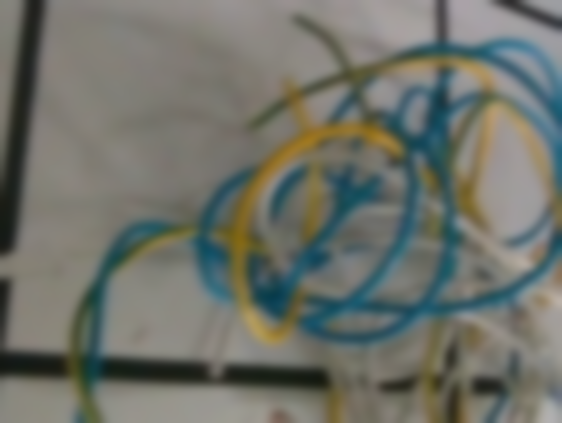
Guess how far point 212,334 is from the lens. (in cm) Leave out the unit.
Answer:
16.0
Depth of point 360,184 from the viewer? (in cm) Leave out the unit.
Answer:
16.6
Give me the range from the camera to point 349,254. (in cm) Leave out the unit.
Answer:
17.9
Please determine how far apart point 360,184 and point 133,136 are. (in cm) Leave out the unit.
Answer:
4.4
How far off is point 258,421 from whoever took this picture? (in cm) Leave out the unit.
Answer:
16.2
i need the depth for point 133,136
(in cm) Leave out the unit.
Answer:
15.7
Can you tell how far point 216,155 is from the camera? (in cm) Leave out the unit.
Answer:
16.7
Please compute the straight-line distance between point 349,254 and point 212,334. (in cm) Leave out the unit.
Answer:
3.6
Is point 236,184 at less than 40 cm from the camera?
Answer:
Yes
